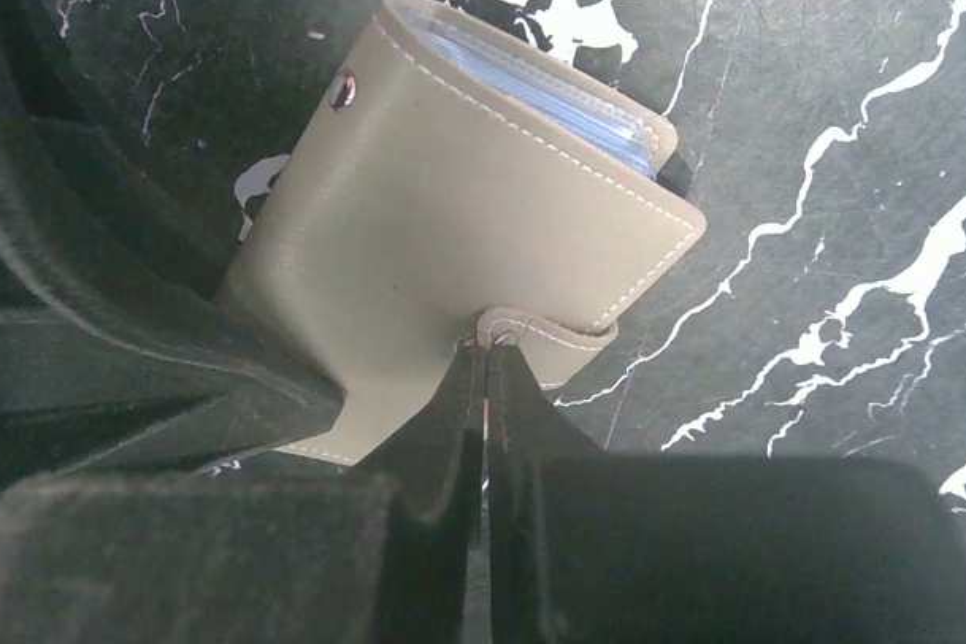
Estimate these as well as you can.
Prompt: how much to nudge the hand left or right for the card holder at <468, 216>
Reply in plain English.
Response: Just about 0.3 centimetres to the left.

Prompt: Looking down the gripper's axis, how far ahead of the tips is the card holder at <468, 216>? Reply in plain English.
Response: 1.1 centimetres along the approach axis.

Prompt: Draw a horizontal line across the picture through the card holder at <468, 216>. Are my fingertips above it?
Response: No.

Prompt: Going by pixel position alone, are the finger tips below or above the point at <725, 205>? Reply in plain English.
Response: In the image, the finger tips are below the point at <725, 205>.

